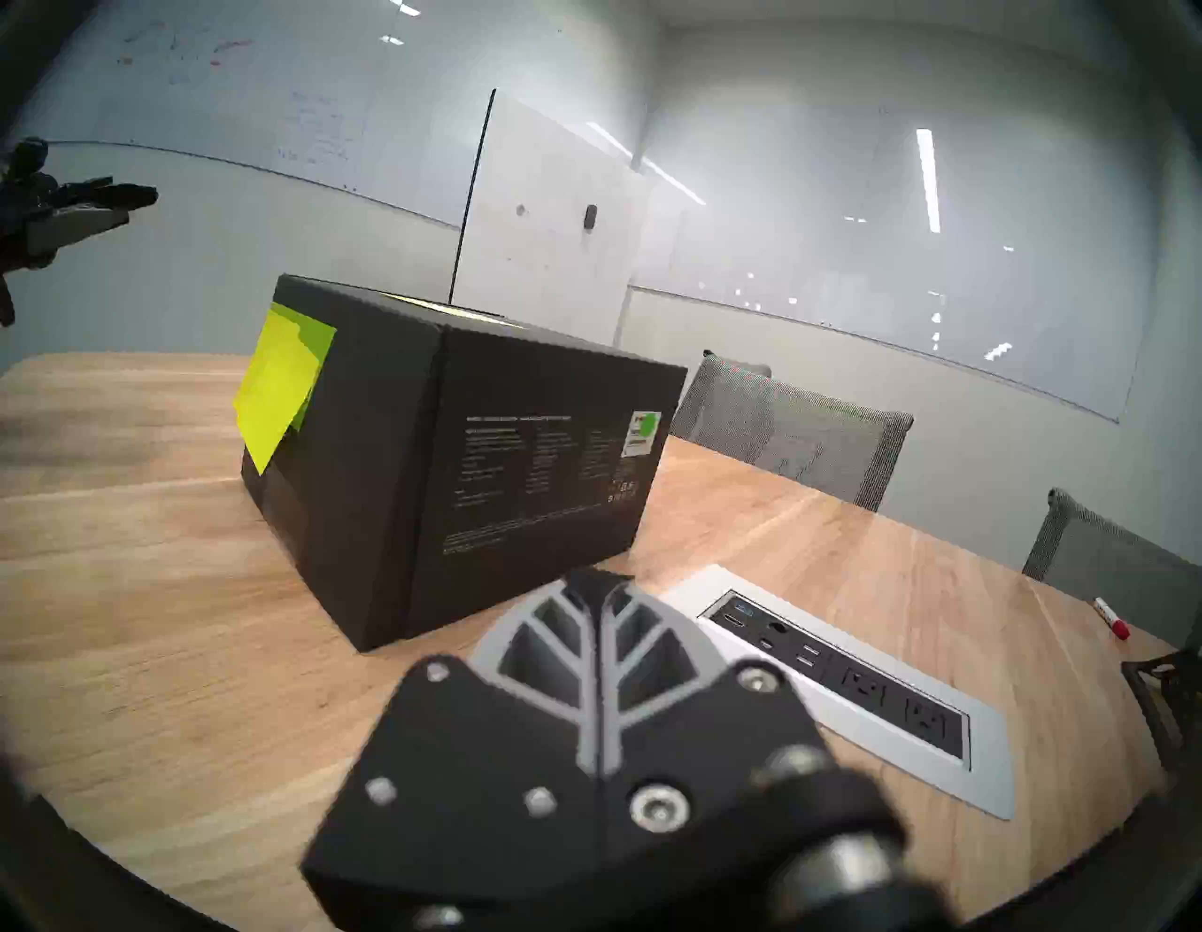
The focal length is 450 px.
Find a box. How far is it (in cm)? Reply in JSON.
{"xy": [469, 457], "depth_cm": 20.7}
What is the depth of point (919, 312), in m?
2.02
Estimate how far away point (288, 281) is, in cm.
28.3
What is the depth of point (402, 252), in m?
2.02
